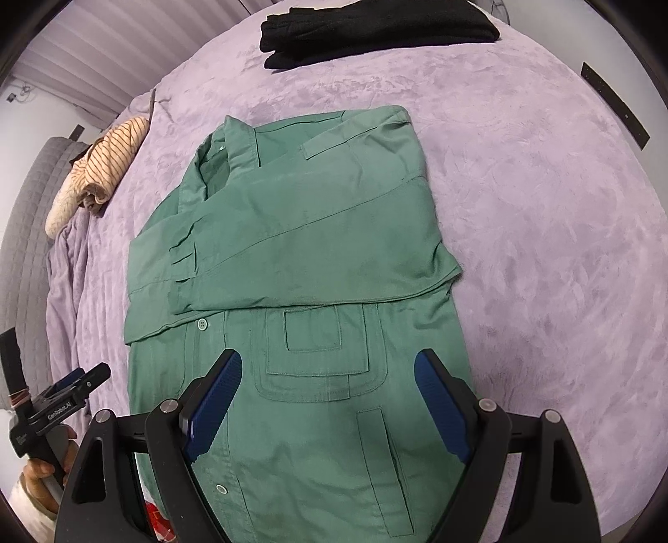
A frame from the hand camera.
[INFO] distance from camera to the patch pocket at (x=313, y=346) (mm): 229
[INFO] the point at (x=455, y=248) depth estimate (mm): 199
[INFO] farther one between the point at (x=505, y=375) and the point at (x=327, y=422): point at (x=327, y=422)
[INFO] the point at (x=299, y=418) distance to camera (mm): 204
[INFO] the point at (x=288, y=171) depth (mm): 281
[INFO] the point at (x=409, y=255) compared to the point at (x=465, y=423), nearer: point at (x=465, y=423)
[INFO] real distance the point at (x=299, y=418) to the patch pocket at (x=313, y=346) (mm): 67
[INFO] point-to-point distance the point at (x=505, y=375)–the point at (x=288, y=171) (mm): 302
